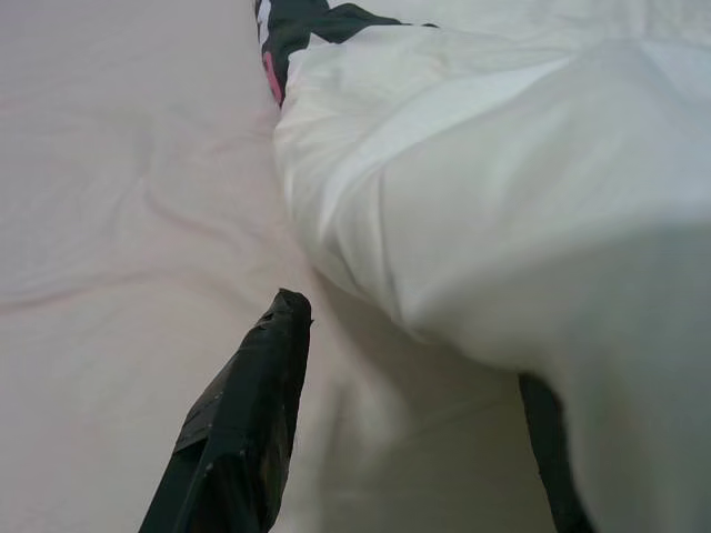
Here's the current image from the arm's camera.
Query: Please give distance of the surface at (213, 93) from the surface at (230, 114). I need it in inches. Number only.
Result: 1.6
Query: As seen in the photo, which lies farther from the camera: the surface at (380, 384) or the surface at (540, 240)?
Result: surface at (380, 384)
Query: How far is the surface at (572, 270) from me, looking through this camera (inches)? Number only.
Result: 3.9
Query: Depth reading at the surface at (160, 350) (inches)? Number only.
Result: 10.5
Query: Can you see whether the surface at (318, 82) or the surface at (230, 114) is farther from the camera?
Result: surface at (230, 114)
Query: Roughly how far is the surface at (160, 350) from the surface at (540, 240) in the actual scene (inches)? Number only.
Result: 9.2
Query: Tell me the distance from the viewpoint to the surface at (213, 93). I need it in inches. Number only.
Result: 15.8
